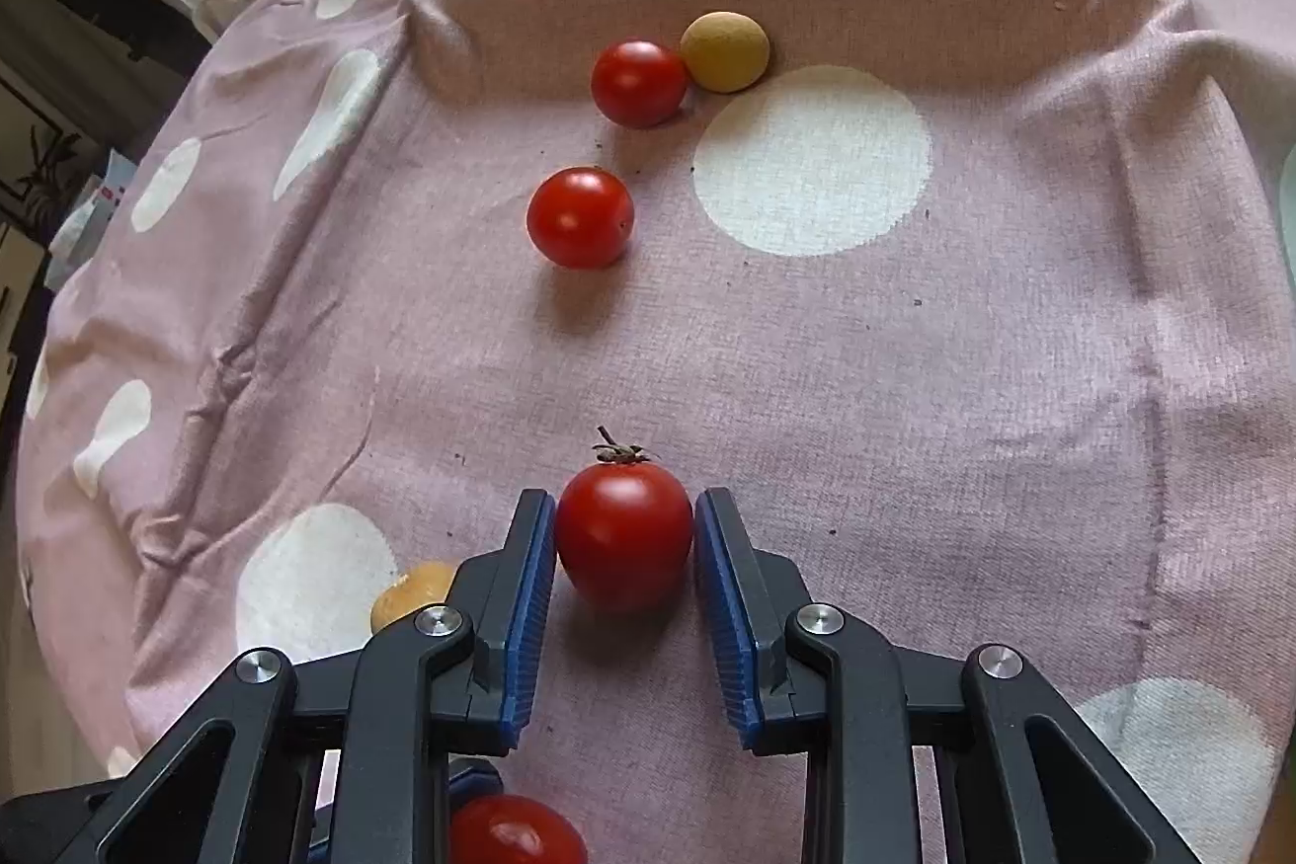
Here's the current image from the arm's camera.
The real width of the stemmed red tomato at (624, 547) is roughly 2.8 cm.
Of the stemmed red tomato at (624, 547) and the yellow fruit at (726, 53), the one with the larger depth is the yellow fruit.
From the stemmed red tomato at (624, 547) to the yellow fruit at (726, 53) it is 13.7 cm.
